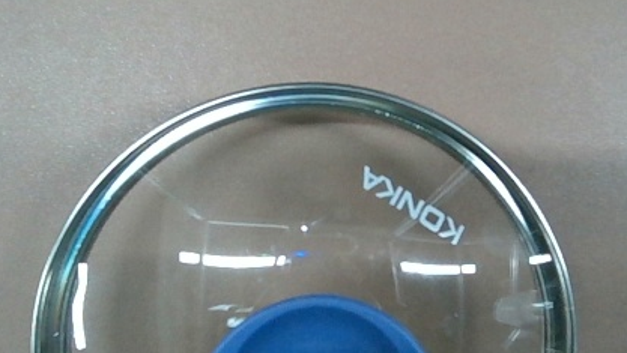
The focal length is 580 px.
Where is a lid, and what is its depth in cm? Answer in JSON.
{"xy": [280, 193], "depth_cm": 20.9}
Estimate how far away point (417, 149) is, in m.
0.209
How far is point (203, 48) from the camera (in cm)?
21.3
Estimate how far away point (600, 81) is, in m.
0.228
